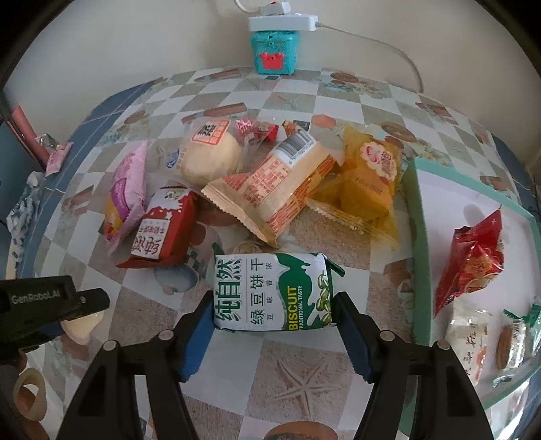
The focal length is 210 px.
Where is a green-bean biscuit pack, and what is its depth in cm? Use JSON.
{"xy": [272, 293], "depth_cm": 9.9}
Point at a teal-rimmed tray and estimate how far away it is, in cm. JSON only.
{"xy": [417, 237], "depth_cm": 13.5}
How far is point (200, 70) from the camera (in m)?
0.33
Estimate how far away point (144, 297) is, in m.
0.14
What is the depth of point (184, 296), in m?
0.14
